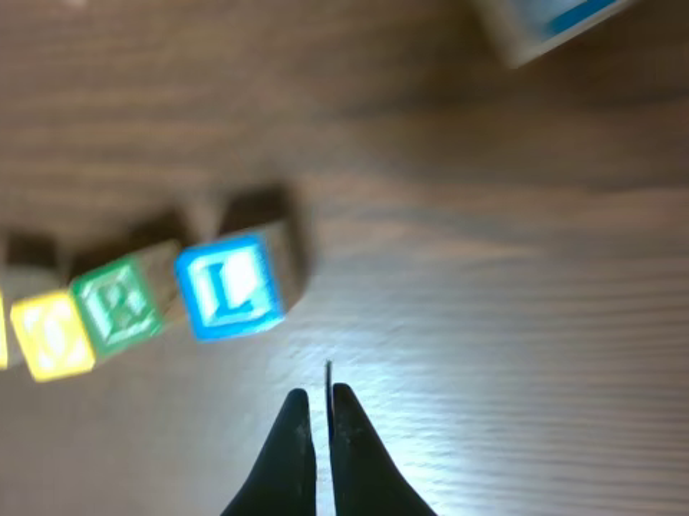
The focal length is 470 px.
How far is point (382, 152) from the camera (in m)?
0.159
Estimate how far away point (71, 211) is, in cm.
19.5
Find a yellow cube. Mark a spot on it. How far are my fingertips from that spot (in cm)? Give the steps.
Where the fingertips would meet: at (305, 426), depth ≈ 9.5 cm
Yellow cube: at (48, 324), depth ≈ 17.1 cm
Forward = object depth − fingertip depth = 17.1 − 9.5 = 7.6 cm
Right of the fingertips ≈ -9.5 cm
Down from the fingertips ≈ -0.9 cm
Straight-line distance = √(forward² + right² + down²) = √(7.6² + (-9.5)² + (-0.9)²) = 12.2 cm
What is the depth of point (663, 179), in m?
0.140
